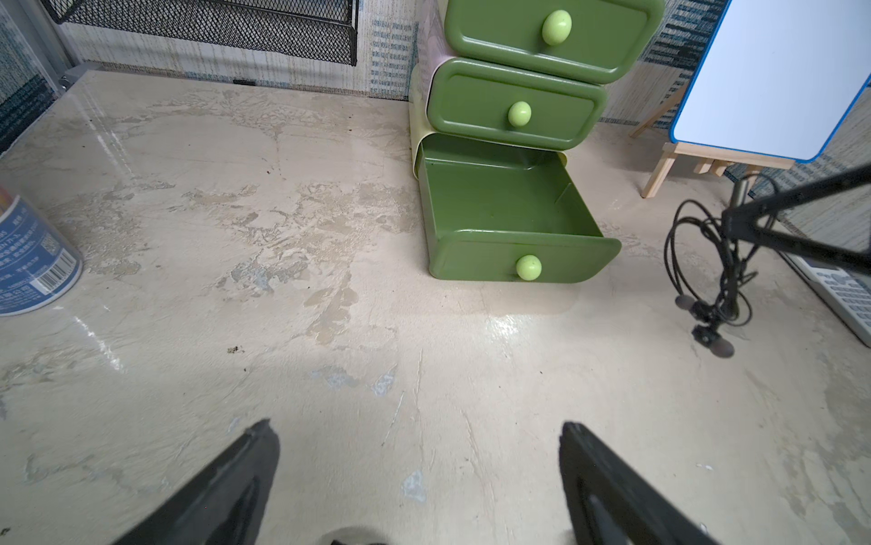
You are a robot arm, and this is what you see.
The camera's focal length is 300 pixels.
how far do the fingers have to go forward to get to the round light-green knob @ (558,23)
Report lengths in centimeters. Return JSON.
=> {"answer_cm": 25.3}
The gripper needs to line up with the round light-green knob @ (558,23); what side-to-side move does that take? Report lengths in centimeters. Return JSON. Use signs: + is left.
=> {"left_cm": -11.7}
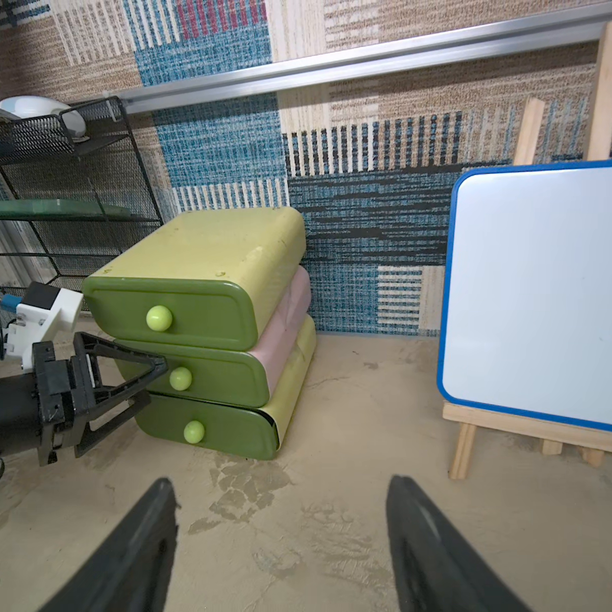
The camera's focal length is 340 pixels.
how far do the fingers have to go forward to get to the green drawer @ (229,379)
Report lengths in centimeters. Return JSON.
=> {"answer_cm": 23.9}
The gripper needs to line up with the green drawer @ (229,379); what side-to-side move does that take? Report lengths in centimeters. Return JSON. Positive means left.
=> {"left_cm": 6.2}
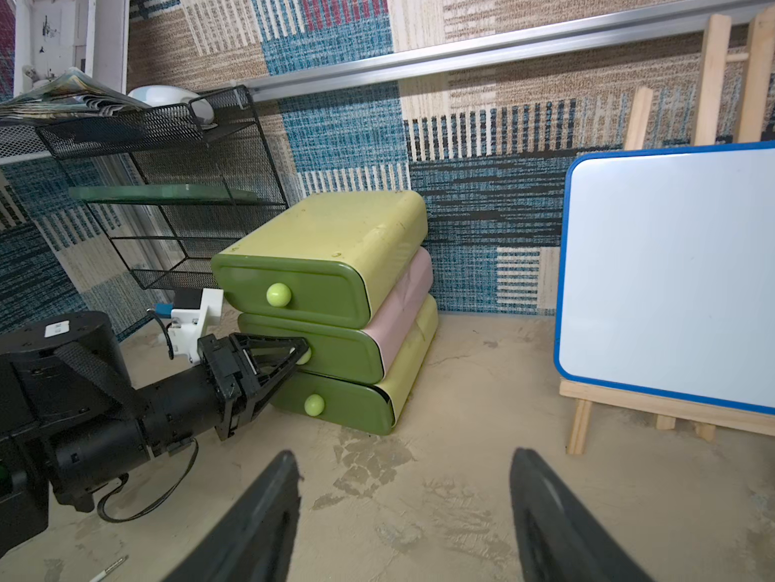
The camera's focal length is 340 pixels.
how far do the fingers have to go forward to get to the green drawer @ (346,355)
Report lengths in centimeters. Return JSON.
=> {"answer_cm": 24.1}
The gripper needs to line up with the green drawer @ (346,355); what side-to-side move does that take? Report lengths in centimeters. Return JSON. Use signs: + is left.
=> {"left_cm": 6.9}
